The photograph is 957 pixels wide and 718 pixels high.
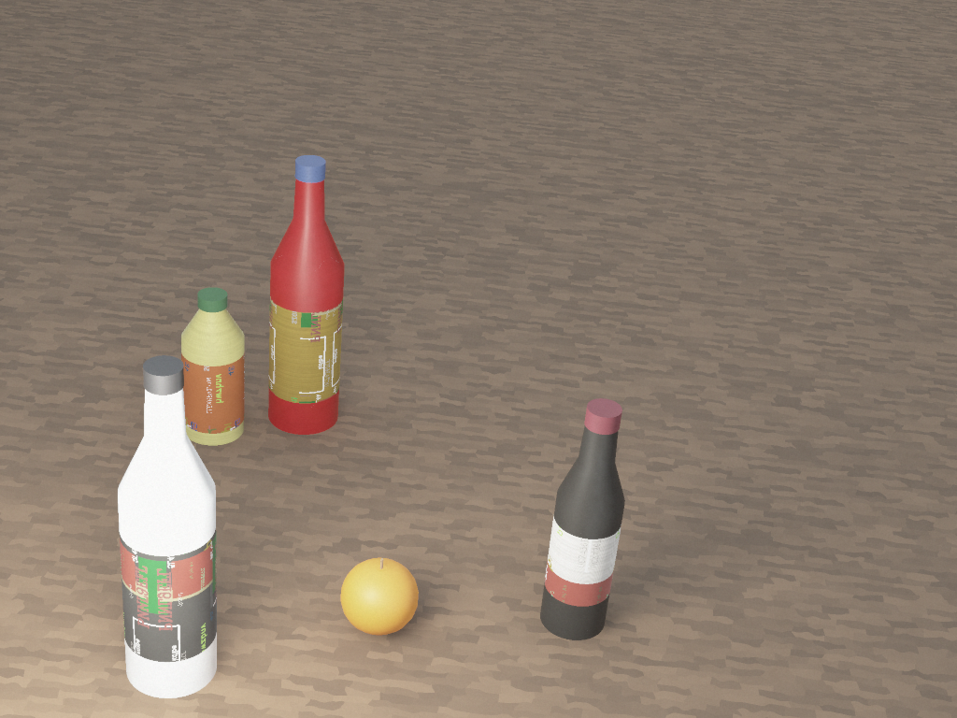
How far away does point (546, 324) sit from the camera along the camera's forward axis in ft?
5.98

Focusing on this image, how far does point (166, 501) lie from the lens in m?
1.12

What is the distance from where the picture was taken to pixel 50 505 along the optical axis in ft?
4.68

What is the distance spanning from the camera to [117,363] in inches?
65.35

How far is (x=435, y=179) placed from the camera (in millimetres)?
2180

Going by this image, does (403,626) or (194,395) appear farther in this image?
(194,395)

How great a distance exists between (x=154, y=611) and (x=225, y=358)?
0.38 meters

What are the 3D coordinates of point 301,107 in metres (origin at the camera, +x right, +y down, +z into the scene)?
(-0.289, -0.411, 2.382)

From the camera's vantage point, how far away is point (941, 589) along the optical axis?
143.2 centimetres

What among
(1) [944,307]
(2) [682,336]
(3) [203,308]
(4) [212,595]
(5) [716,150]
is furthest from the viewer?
(5) [716,150]

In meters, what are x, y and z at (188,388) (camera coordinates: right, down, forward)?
(-0.300, 0.030, 1.510)

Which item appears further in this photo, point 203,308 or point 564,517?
point 203,308

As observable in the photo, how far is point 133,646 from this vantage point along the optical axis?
1.20m

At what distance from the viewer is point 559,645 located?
1.31 m

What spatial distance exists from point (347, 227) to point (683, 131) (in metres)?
0.70

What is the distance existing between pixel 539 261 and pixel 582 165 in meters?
0.35

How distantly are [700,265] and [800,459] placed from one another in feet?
1.53

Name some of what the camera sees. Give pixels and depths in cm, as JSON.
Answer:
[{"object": "bottle", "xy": [213, 371], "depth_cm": 149.0}]
